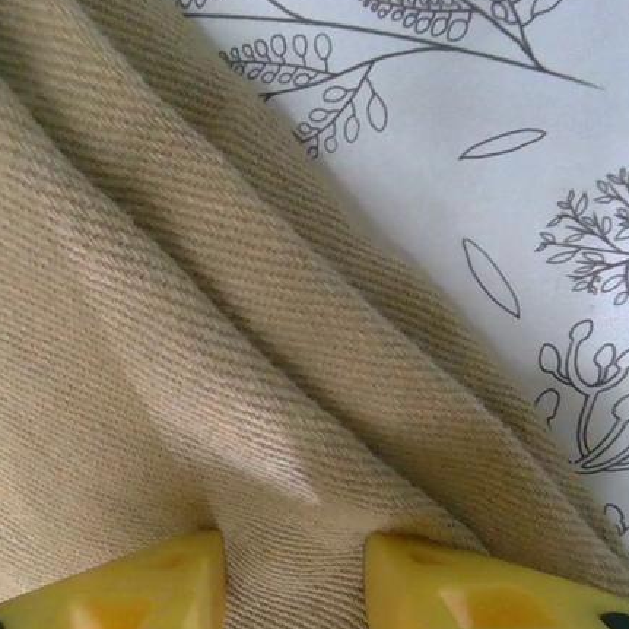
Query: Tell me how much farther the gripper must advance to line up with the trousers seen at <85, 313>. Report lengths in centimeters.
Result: 0.8 centimeters
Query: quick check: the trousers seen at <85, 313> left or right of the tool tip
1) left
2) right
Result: 1
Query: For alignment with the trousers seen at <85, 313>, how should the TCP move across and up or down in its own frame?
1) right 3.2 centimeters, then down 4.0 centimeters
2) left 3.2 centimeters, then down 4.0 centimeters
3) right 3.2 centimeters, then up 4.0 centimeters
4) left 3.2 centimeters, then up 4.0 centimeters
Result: 4
